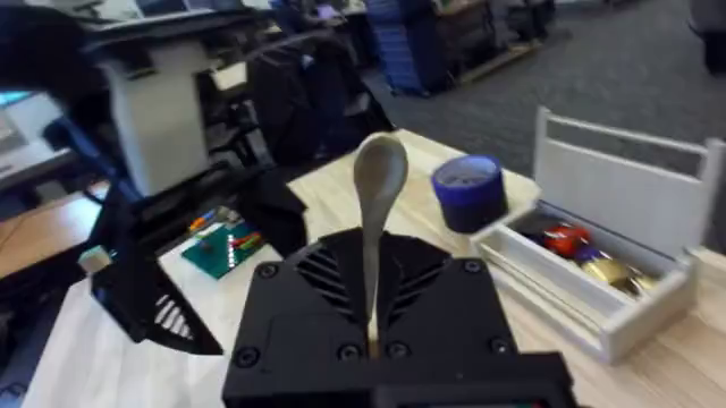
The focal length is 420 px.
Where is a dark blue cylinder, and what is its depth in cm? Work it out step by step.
Pixel: (467, 189)
Edges: (440, 204), (504, 183)
Size in the image = √((504 - 440)² + (204 - 183)²) = 67 px
True size ≈ 8.7 cm
Distance = focal length · true size / size in the image = 420 · 8.7 / 67 = 54.5 cm
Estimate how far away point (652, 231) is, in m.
0.385
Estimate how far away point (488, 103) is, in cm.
310.5
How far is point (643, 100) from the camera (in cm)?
250.7
